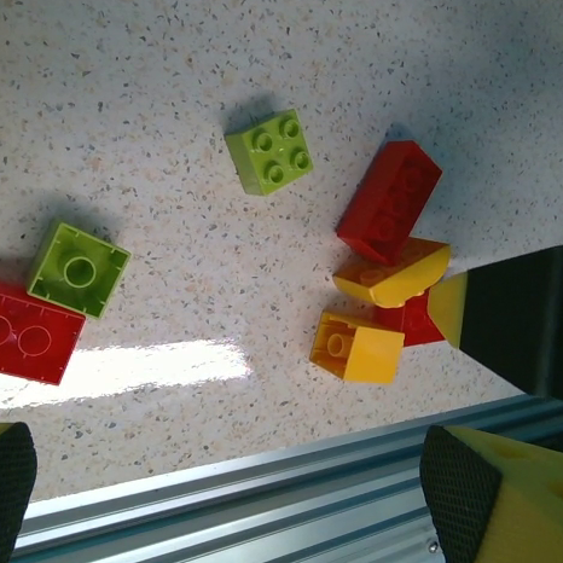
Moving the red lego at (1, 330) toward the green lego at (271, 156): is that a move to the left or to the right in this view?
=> right
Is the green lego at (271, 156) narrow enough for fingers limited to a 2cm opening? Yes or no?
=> no
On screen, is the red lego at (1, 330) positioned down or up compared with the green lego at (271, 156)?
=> down
